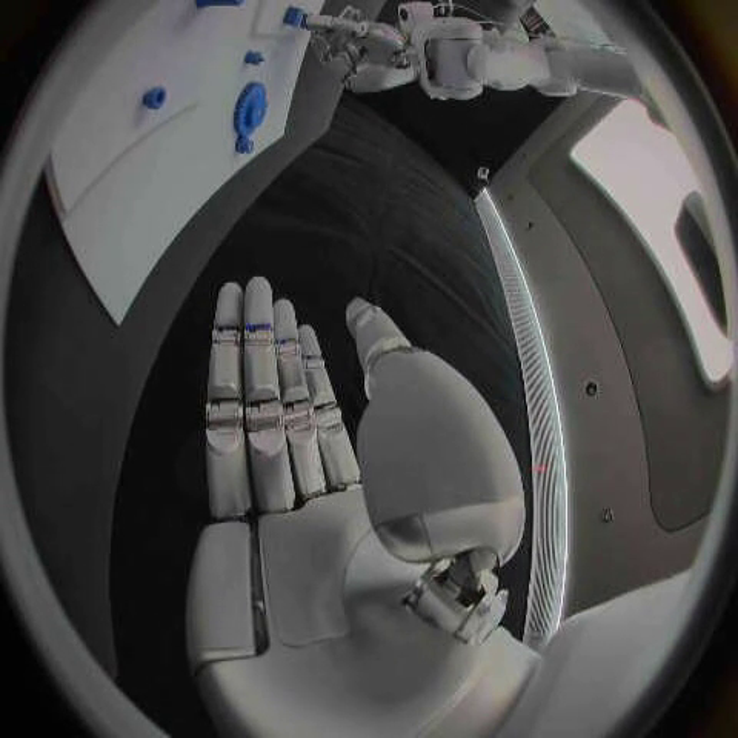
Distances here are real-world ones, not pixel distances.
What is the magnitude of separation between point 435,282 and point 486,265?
3.008ft

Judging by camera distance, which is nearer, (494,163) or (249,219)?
(249,219)

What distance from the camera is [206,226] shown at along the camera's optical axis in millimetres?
224

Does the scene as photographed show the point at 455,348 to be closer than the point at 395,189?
Yes

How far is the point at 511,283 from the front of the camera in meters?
1.533

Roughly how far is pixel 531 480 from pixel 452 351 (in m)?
0.940

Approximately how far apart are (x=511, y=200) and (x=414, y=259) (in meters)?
1.822

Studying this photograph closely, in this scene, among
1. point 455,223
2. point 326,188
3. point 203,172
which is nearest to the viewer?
point 203,172

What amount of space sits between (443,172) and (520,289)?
1.479 m

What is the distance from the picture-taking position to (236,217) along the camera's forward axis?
0.976 ft

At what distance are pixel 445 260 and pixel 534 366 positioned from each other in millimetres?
912

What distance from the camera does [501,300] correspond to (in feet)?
4.882

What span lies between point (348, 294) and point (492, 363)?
94.3cm

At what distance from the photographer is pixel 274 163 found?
34.0cm

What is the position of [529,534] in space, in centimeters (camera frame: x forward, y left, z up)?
(88.8, -105.1, -83.2)

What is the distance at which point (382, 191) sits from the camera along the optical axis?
113.4cm

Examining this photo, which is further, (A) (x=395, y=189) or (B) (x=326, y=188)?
(A) (x=395, y=189)

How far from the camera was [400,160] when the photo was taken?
4.824 ft

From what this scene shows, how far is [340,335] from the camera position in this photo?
2.327 feet

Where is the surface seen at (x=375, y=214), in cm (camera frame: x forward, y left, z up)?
(101.7, -7.5, 67.9)

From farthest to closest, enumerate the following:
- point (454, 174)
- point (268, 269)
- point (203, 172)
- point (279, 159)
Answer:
1. point (454, 174)
2. point (268, 269)
3. point (279, 159)
4. point (203, 172)

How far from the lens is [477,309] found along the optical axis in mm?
1218

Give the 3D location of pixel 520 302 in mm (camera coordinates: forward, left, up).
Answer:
(1429, -1344, 456)
